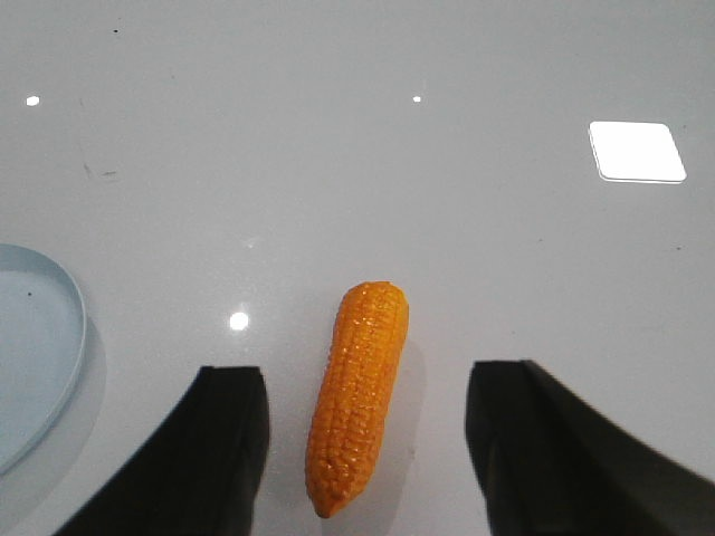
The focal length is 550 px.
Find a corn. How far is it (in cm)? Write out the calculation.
Location: (371, 323)
Edges: (320, 391), (387, 407)
Size in pixels = sqrt((387 - 320)**2 + (407 - 391)**2) = 69 px
True size ~ 3.8 cm
Distance from the camera = focal length * true size / size in pixels = 550 * 3.8 / 69 = 30.3 cm
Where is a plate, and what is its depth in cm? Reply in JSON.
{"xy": [43, 317], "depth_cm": 37.8}
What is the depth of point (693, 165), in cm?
46.4
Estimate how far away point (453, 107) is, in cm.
51.6
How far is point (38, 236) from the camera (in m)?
0.423
